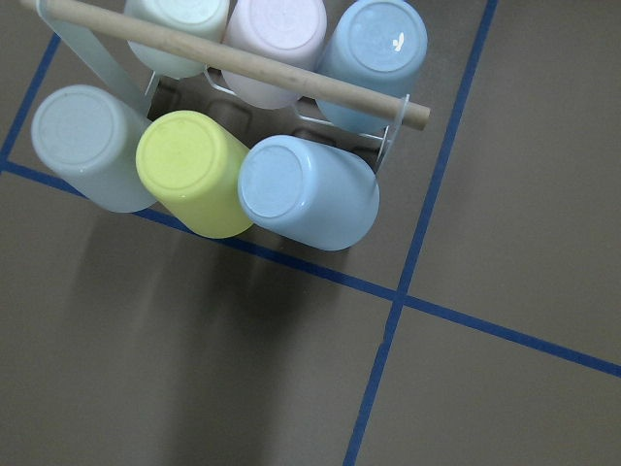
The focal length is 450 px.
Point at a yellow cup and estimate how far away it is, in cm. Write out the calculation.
Location: (188, 157)
Edges: (170, 210), (234, 137)
Size in pixels = √((234 − 170)² + (210 − 137)²) = 97 px
Actual size ≈ 6.0 cm
Distance from the camera = focal length × actual size / size in pixels = 450 × 6.0 / 97 = 27.8 cm
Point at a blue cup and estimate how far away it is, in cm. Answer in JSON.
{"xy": [309, 191], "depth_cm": 25.7}
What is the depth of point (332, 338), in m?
0.407
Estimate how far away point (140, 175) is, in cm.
26.5
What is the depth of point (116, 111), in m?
0.270
